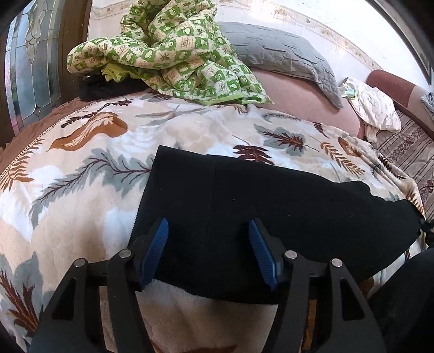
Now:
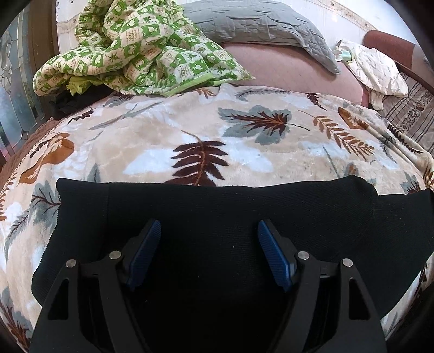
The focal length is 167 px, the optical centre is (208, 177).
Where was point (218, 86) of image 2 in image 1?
[245, 105]
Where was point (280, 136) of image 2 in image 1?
[301, 152]
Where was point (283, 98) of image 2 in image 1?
[296, 124]
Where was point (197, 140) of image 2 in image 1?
[247, 144]
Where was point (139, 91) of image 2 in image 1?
[177, 94]
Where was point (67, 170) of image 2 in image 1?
[127, 145]
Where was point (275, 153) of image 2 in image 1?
[300, 162]
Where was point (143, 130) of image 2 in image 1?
[212, 127]
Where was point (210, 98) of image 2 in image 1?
[242, 114]
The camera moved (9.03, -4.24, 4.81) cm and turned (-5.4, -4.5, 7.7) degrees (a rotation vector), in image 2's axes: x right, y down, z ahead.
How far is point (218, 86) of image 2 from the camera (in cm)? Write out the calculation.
Same point in image 1: (245, 105)
Lens distortion: too large to triangulate
Depth ≈ 39.5 cm
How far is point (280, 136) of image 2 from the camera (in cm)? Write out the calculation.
Same point in image 1: (301, 152)
Lens distortion: too large to triangulate
Depth ≈ 22.1 cm
